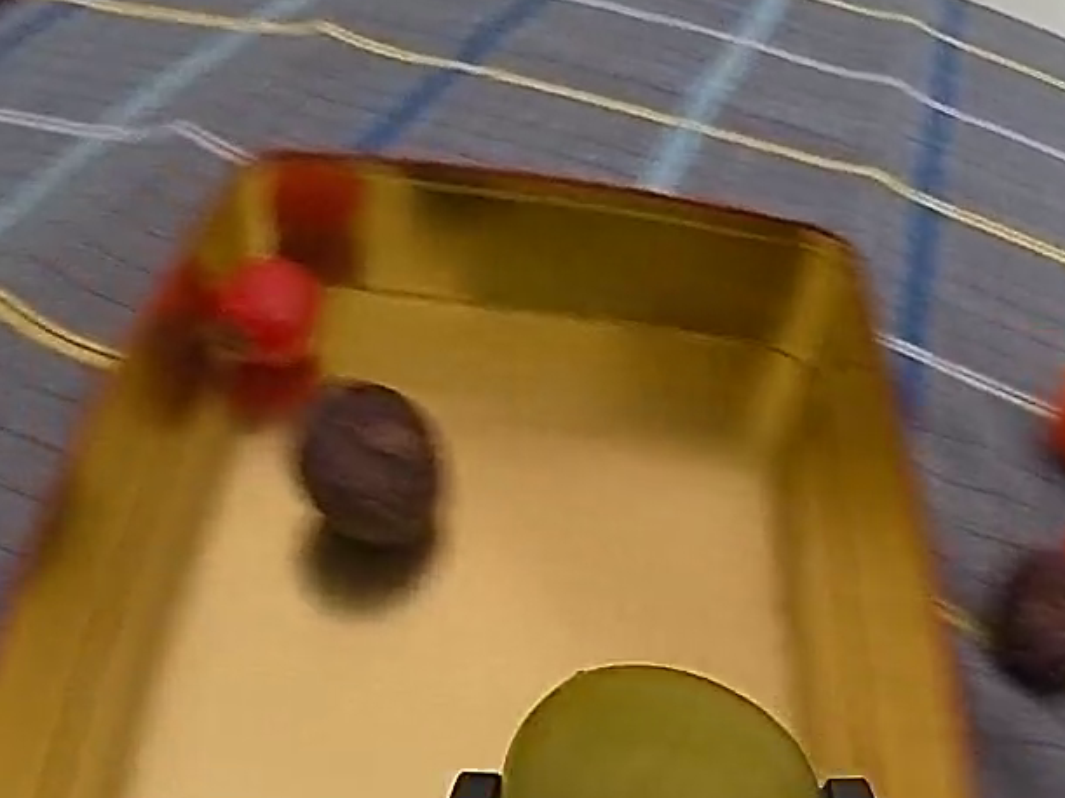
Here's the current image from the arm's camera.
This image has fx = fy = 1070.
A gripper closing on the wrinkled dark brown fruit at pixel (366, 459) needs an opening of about 33 mm.
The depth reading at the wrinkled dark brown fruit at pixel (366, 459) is 237 mm.
